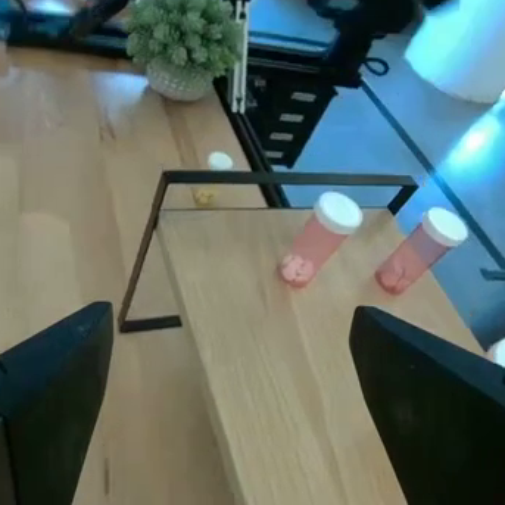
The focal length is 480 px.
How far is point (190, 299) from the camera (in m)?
0.281
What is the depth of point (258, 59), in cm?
79.9
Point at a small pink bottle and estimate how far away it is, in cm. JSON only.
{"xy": [332, 224], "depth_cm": 27.7}
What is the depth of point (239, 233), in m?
0.324
